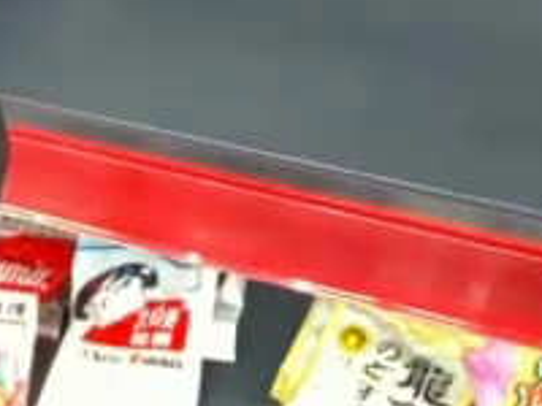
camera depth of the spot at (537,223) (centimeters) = 29.5
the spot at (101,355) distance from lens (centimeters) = 72.8
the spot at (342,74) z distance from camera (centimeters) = 35.2
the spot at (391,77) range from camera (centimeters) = 34.8
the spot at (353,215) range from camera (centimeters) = 30.9
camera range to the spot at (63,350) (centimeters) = 73.5
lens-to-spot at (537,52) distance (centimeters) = 35.0
